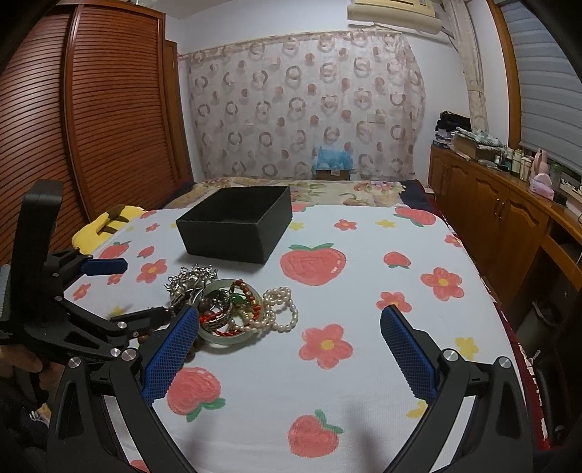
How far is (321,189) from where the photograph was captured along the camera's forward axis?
1.308 m

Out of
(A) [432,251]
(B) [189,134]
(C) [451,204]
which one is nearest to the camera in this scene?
(A) [432,251]

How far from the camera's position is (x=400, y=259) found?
0.256 metres

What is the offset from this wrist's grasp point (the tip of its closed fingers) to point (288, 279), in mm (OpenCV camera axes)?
(-3, 1, 120)

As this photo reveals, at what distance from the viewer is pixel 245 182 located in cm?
146.6

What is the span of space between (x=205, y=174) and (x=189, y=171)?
194 mm

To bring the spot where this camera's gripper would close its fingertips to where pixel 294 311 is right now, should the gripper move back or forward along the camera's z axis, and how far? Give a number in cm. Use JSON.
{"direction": "forward", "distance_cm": 7.7}

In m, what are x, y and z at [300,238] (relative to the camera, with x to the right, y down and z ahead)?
(0.015, -0.010, 0.320)

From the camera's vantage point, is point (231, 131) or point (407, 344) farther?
point (231, 131)

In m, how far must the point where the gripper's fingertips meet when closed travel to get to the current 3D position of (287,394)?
0.074

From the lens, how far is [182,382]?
146 millimetres

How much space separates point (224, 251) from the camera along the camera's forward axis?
0.281 m

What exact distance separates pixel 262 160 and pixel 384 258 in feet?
6.882

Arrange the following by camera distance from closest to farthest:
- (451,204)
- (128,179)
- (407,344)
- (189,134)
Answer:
1. (407,344)
2. (128,179)
3. (451,204)
4. (189,134)

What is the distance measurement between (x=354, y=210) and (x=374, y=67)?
197.8 cm

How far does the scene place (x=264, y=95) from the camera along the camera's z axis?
176.6cm

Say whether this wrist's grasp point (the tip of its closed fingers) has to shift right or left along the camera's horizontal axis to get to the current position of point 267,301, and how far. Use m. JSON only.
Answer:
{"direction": "left", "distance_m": 0.022}

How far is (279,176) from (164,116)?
132.5 centimetres

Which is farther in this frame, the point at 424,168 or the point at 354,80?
the point at 424,168

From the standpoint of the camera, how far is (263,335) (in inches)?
7.41

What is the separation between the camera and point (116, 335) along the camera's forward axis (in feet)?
0.347

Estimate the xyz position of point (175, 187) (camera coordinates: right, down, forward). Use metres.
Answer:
(-0.757, -0.385, 1.313)

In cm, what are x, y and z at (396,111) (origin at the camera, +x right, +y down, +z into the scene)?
(97.3, -122.1, 161.5)

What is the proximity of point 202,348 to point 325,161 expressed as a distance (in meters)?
2.056

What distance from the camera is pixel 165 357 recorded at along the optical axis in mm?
69
